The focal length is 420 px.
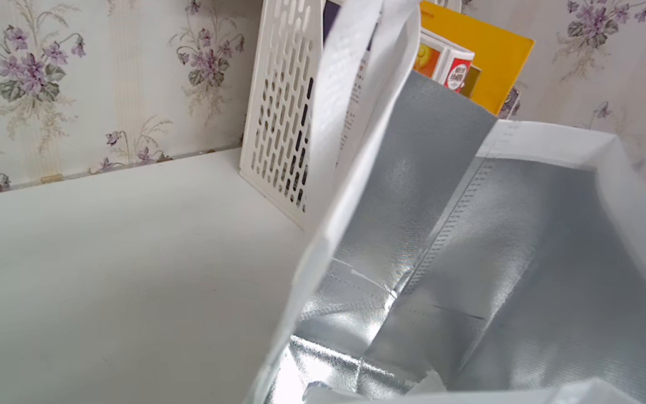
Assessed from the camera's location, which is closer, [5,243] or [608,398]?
[608,398]

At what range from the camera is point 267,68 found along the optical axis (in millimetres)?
539

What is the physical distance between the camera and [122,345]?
1.189 ft

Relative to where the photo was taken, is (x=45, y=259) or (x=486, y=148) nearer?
(x=486, y=148)

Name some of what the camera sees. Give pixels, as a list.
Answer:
- ice pack (324, 394)

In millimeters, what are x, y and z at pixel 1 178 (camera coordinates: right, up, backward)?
(-396, 27, -509)

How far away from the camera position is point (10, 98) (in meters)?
0.483

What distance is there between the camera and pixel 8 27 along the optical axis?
45.3cm

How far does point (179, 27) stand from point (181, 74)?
6.1cm

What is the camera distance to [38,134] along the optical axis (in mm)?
517

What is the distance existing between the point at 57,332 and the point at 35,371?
0.037 m

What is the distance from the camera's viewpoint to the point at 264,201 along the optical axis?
0.588m

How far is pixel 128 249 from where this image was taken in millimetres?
455

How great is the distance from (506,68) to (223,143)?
44.8 centimetres

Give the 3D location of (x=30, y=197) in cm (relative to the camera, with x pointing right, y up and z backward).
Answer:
(-34.3, 0.5, -48.7)

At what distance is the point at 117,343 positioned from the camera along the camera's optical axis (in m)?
0.364

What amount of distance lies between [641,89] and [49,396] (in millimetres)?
843

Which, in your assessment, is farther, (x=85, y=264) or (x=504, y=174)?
(x=85, y=264)
